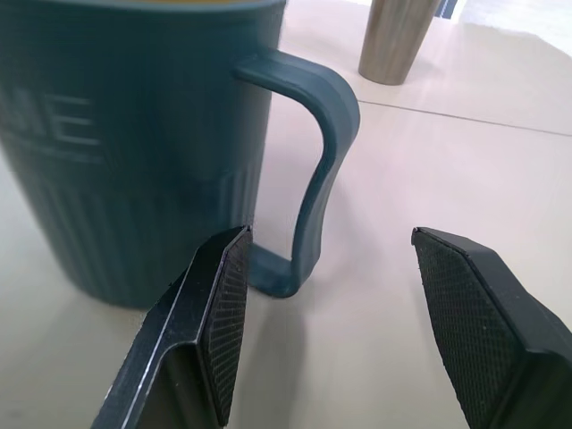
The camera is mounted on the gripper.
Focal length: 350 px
- Point (227,228) or point (447,315): which one is nearer the camera?
= point (447,315)
- What is the true 3D distance from point (351,118) to point (25,364) (cm)? Number only.
= 11.5
- From where this photo was taken, how far away is point (134,231) (cm)? Number only.
= 9.3
- I'd like the distance from the camera to point (351,118). Answer in cm. Number only.
= 8.7
- Is point (25,364) or is point (520,314) the farther one from the camera?
= point (25,364)
- Depth estimate for point (90,265), please. Answer in cm. Number only.
= 10.6
